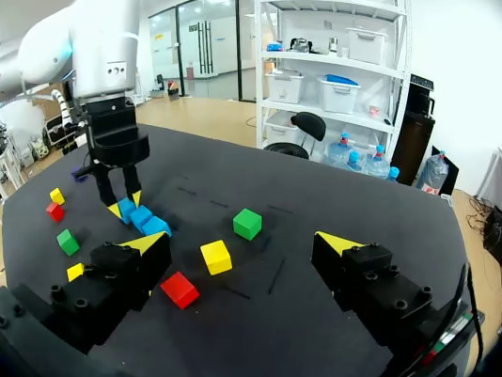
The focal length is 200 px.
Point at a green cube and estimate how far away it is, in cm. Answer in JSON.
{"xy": [247, 221], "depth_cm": 26.9}
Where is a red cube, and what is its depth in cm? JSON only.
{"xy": [177, 287], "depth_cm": 18.1}
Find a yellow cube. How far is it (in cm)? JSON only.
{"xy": [216, 256], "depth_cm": 22.0}
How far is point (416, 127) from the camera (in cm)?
110.4
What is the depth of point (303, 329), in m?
0.158
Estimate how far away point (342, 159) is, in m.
1.172
